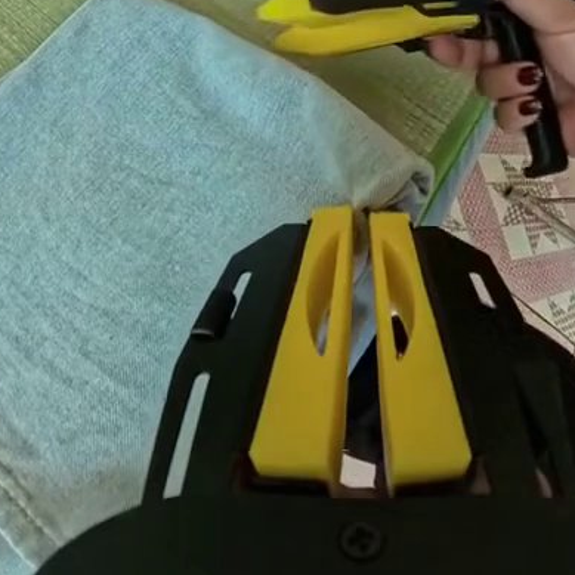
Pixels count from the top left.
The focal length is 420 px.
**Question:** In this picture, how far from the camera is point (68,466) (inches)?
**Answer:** 8.0in

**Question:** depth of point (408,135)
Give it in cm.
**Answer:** 33.6cm

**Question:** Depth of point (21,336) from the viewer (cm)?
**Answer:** 21.8cm

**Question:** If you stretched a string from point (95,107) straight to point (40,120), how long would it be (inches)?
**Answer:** 1.6in

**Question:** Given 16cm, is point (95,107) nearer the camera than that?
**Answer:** No

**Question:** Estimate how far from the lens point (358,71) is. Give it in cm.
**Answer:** 34.0cm

